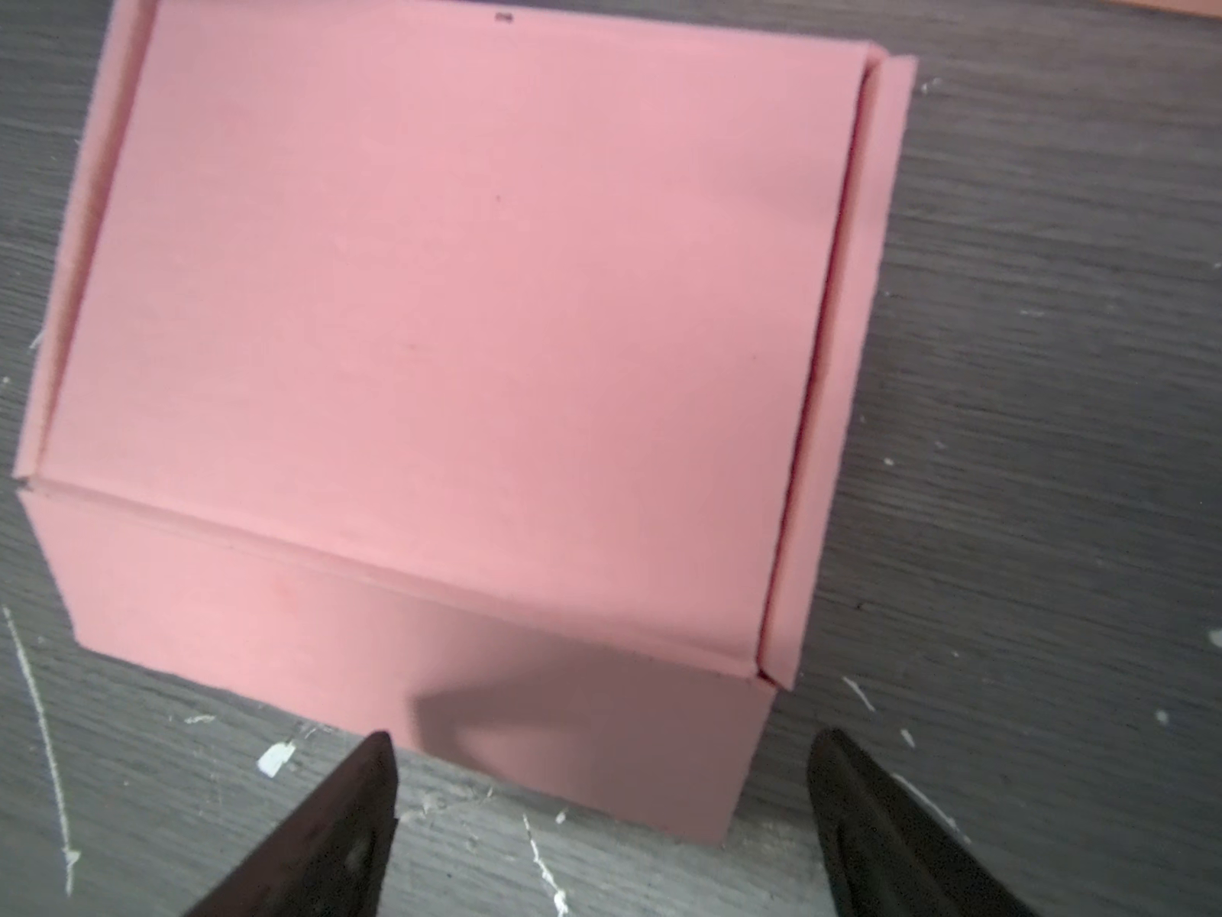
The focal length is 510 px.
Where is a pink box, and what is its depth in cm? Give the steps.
Pixel: (469, 259)
Opposite edges: (51, 291), (839, 453)
Apparent size = √((839 - 51)² + (453 - 291)²) = 804 px
Physical size ≈ 15.2 cm
Depth = focal length · physical size / apparent size = 510 · 15.2 / 804 = 9.6 cm
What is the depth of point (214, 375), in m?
0.097
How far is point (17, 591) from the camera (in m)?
0.152
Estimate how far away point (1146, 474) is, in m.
0.113
